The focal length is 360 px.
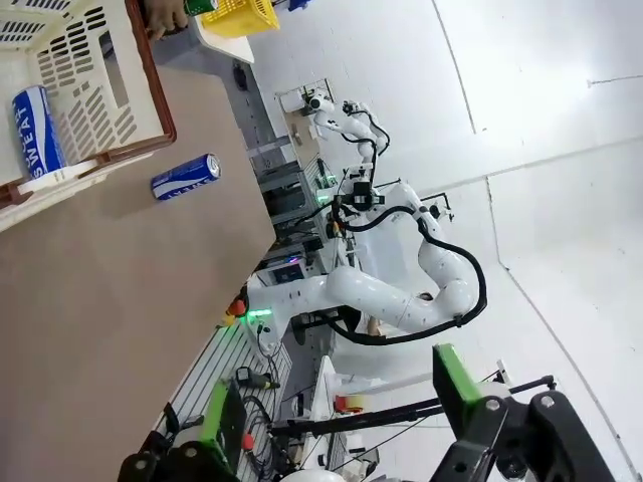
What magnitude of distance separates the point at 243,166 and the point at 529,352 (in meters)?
3.17

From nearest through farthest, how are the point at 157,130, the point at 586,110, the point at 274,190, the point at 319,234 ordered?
the point at 157,130 < the point at 319,234 < the point at 274,190 < the point at 586,110

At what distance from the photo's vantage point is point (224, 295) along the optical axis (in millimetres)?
859

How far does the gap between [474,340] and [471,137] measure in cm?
239.1

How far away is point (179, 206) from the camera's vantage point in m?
0.74

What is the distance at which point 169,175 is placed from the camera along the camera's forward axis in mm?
640

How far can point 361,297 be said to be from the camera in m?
1.07

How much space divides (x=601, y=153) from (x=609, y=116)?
1.715 ft

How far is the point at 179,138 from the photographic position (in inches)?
31.78

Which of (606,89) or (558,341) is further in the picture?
(606,89)

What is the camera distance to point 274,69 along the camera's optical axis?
3.98 metres

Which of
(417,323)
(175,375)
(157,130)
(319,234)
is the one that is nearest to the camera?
(157,130)

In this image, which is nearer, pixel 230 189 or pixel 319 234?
pixel 230 189

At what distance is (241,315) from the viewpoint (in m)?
1.11

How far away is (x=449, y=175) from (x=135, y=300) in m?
4.34

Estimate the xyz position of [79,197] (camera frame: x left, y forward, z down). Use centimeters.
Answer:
(34.8, 45.9, -7.6)

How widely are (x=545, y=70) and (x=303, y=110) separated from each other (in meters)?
3.14

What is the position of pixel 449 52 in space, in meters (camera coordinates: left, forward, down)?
(-1.555, 3.598, -2.267)

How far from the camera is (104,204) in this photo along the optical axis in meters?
0.51

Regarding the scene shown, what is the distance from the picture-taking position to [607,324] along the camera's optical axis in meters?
2.75

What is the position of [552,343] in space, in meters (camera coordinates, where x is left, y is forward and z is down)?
(-2.298, 2.933, 0.923)

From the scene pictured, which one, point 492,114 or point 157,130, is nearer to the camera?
point 157,130

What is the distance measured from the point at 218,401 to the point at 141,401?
46.1cm
